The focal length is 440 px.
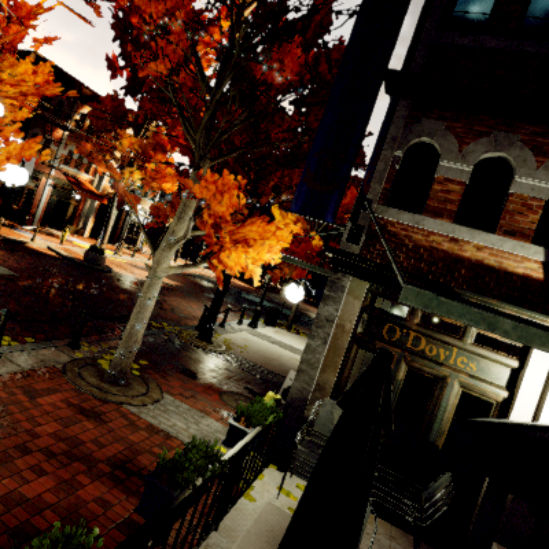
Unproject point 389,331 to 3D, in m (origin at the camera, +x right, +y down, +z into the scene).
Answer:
(1.68, 0.83, 7.08)

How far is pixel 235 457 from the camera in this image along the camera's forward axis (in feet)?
15.4

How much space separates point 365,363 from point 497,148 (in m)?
4.96

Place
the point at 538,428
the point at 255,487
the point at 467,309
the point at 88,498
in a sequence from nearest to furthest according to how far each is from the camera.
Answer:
the point at 467,309
the point at 88,498
the point at 538,428
the point at 255,487

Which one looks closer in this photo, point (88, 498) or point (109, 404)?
point (88, 498)

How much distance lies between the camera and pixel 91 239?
2991cm

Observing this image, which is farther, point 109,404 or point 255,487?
point 109,404

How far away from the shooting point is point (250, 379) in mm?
11261

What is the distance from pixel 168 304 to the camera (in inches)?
692

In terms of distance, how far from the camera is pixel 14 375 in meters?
6.54

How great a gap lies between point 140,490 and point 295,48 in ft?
21.1

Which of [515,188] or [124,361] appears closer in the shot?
[515,188]

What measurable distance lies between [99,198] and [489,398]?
26491 millimetres

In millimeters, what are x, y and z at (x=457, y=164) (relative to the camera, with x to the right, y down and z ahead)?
(2622, -1642, 6713)

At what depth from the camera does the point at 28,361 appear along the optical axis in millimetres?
7137

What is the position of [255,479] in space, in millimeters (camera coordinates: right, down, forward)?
(-305, 2814, 6383)

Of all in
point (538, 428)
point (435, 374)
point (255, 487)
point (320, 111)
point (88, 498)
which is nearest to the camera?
point (88, 498)

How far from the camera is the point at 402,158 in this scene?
7102 millimetres

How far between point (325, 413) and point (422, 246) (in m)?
2.83

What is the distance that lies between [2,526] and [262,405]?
127 inches

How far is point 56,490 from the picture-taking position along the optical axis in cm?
458

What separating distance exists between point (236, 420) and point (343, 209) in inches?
636

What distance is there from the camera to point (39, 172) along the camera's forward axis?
80.3ft
